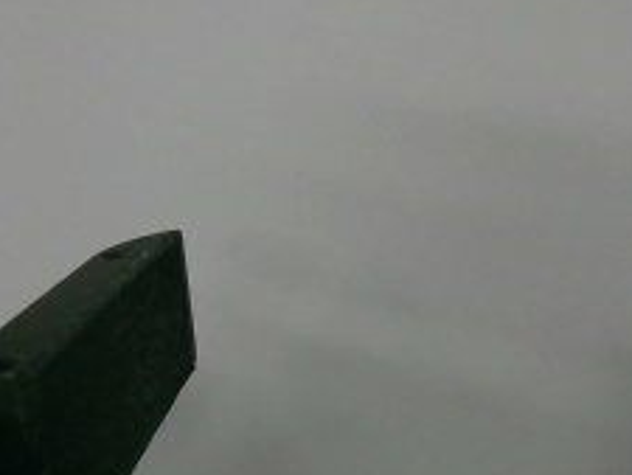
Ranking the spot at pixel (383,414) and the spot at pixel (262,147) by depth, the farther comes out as the spot at pixel (262,147).
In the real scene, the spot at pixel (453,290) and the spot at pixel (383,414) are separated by 3 cm, point to point.
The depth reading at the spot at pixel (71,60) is 18 cm.
